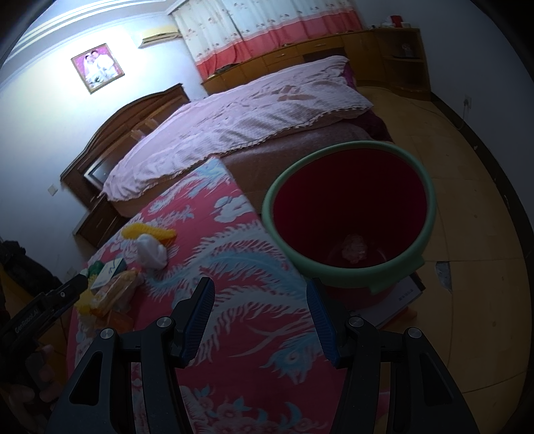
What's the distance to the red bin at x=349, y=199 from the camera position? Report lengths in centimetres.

38.4 centimeters.

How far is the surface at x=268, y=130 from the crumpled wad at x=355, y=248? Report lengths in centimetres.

48.1 centimeters.

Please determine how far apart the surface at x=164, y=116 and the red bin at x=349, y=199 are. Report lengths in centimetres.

261.2 centimeters.

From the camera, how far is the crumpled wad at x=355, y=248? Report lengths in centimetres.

41.7 centimeters.

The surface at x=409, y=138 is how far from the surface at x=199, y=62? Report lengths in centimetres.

326.2 centimeters.

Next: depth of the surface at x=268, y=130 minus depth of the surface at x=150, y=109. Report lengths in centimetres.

-132.2 centimeters.

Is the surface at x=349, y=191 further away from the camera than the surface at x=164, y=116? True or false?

False.

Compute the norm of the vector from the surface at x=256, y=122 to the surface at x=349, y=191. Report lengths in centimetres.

49.0 centimeters.

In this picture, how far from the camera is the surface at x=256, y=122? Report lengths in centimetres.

69.1 centimeters.

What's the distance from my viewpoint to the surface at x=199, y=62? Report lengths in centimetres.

245.6 centimeters.

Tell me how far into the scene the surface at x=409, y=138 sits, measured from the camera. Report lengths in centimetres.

104.1 centimeters.

